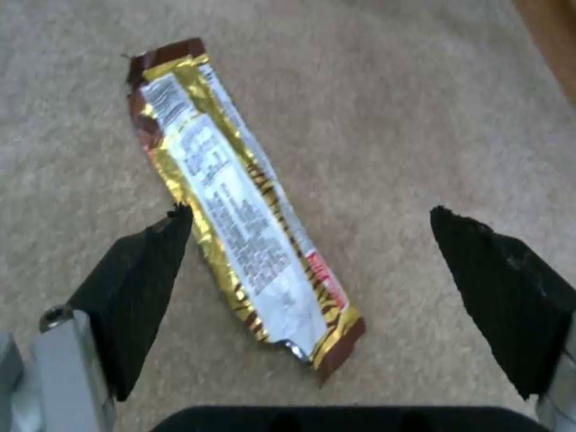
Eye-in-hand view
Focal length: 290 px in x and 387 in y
required jaw opening for the wrapper @ x=240, y=210	63 mm
viewer distance to the wrapper @ x=240, y=210	186 mm
